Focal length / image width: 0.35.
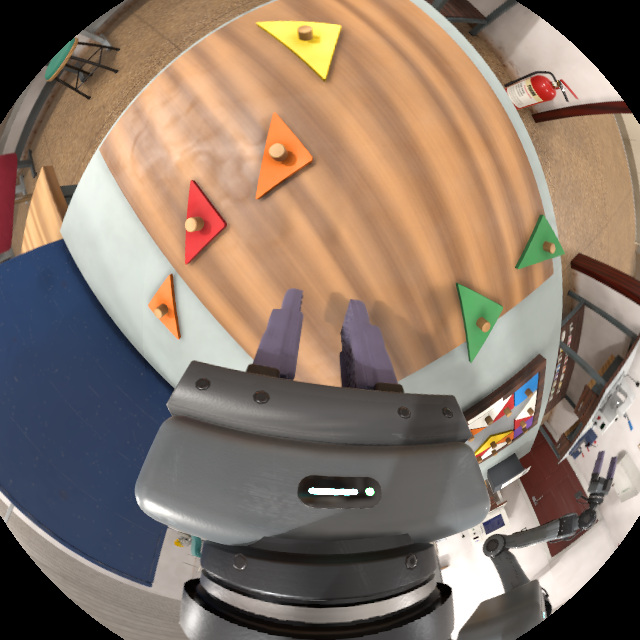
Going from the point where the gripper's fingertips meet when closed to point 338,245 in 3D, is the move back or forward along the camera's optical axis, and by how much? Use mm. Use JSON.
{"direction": "forward", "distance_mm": 29}

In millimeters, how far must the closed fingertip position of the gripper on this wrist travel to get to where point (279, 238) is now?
77

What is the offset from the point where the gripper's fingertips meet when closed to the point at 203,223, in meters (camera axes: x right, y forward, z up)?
(-0.101, 0.010, 0.077)

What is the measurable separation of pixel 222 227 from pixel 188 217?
3.6 cm

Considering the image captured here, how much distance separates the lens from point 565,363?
1.13 meters

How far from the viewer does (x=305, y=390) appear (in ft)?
0.21

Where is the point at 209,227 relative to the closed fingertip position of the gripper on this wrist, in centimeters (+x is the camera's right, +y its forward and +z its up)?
(-9.7, 1.3, 7.4)

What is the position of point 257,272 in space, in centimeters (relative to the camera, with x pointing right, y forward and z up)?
(-5.6, 19.3, 4.2)

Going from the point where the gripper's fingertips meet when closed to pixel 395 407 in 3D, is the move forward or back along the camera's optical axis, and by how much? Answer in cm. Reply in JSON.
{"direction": "back", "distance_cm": 8.9}

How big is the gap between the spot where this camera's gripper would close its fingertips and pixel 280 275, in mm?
64

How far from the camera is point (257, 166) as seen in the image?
0.15m

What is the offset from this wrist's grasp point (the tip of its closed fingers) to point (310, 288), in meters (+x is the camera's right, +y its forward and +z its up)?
(-0.010, 0.047, 0.023)

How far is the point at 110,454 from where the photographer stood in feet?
0.48

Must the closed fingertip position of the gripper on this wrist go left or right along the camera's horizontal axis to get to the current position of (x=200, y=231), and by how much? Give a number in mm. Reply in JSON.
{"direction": "left", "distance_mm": 106}

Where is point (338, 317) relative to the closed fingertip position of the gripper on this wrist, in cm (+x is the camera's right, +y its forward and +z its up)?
(1.6, 6.0, -0.3)

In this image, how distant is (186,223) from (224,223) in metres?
0.03

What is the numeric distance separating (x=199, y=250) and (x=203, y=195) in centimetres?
5.0

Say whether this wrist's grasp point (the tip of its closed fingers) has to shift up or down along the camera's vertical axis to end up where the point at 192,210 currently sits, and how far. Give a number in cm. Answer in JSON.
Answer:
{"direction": "up", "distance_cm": 9.0}

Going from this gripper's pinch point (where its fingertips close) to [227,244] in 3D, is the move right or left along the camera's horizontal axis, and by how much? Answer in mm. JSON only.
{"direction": "left", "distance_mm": 83}

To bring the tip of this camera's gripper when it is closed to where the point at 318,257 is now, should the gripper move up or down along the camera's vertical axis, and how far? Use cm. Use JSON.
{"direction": "up", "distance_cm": 4.8}
